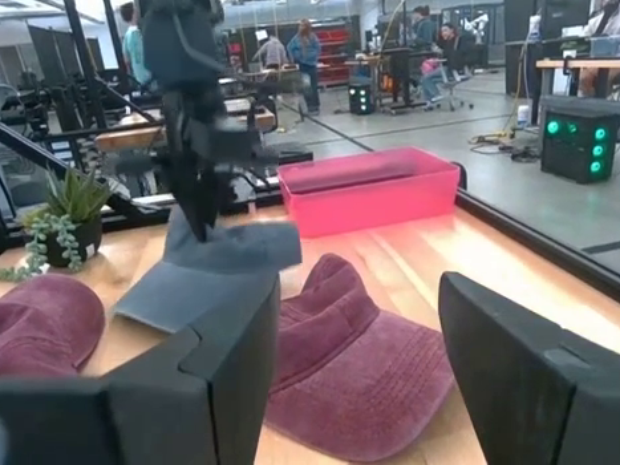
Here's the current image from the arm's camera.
Taking horizontal pixel position as a number rising toward the right, does the grey cap located at (213,273) score higher than the stitched brim located at (357,411)? no
Should I advise someone starting from the grey cap located at (213,273) to search to the left in the image for the stitched brim located at (357,411)? no
In a coordinate system for this image where y increases upward, would the stitched brim located at (357,411) get a lower y value than the dark red hat located at (24,334)? yes
Which wording, farther from or closer to, turns 'the grey cap located at (213,273) is ___ the lens than the stitched brim located at (357,411)' into an incorrect statement? closer to
